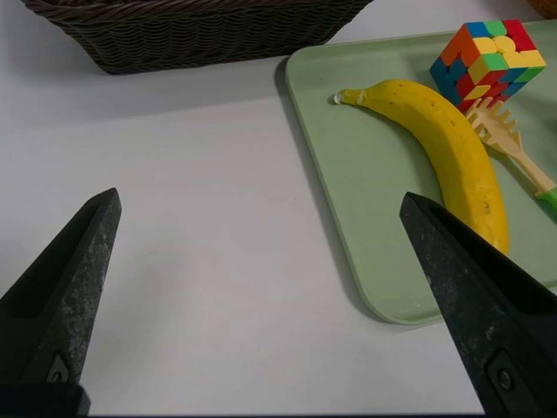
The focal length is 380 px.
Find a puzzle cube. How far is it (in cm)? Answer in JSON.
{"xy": [489, 62], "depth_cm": 31.4}
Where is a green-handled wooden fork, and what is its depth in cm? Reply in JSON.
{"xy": [500, 137], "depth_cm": 34.0}
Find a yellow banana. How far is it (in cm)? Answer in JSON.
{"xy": [401, 98], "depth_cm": 32.6}
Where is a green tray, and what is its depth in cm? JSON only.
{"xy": [369, 156], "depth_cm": 33.3}
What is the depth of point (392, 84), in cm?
33.3
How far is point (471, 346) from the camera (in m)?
0.09
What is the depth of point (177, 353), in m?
0.26
